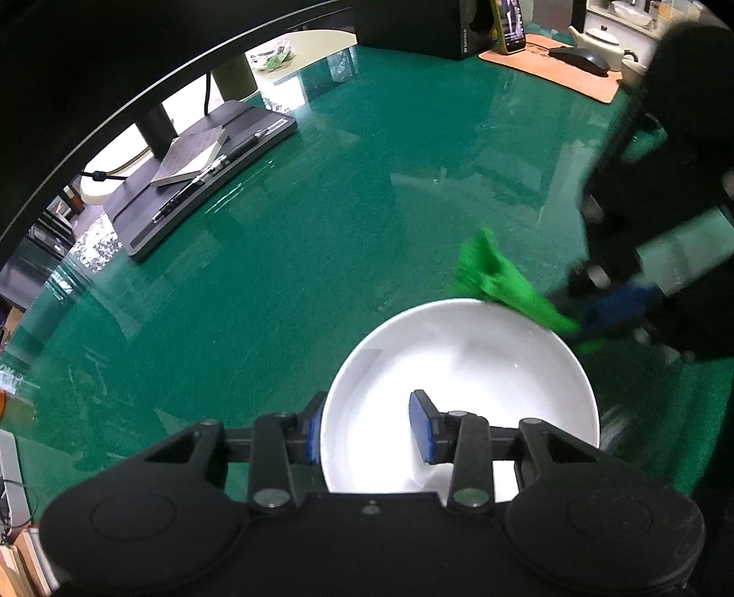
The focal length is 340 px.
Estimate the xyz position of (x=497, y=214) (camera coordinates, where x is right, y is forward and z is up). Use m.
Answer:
(0.091, 0.230, 0.074)

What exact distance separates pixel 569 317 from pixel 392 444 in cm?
9.0

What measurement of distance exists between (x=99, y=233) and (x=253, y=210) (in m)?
0.23

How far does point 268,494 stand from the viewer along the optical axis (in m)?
0.06

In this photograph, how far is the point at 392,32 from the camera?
15.42 inches

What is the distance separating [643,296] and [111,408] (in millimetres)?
326

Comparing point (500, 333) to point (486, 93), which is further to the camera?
point (486, 93)

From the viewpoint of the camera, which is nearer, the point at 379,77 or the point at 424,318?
the point at 424,318

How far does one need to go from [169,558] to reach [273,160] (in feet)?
1.08

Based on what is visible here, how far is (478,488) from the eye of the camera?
5.9cm

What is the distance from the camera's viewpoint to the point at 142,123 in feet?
0.89

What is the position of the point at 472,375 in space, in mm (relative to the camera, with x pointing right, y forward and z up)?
(45, 146, -27)

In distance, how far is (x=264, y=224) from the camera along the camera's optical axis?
25.6cm

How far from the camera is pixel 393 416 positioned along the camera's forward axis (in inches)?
5.46

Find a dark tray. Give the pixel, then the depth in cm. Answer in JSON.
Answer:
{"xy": [165, 193], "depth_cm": 29.0}

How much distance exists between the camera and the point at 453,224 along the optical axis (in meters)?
0.23

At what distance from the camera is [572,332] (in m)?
0.13

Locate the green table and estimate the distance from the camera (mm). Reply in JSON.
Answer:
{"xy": [275, 285], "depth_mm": 226}

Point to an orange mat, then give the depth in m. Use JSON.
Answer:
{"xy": [555, 69], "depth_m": 0.347}

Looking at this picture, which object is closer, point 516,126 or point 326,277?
point 326,277

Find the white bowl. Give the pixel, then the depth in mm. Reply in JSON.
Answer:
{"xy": [482, 368], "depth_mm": 146}
